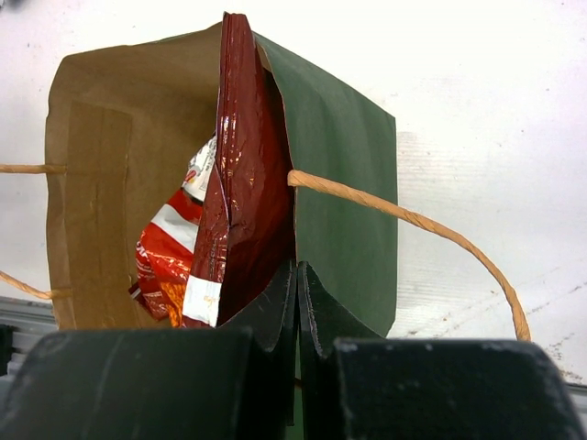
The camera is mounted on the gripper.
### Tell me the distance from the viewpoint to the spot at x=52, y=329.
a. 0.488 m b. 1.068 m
a

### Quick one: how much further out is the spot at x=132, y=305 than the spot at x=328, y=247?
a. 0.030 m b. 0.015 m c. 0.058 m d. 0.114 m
c

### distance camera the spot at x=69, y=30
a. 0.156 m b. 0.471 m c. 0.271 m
b

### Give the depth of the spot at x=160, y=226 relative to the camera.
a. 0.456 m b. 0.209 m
b

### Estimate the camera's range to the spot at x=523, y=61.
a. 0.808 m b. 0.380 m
b

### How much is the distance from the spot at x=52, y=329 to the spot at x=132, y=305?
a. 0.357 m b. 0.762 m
a

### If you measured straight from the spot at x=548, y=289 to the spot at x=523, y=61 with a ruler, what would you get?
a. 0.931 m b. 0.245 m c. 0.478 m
b

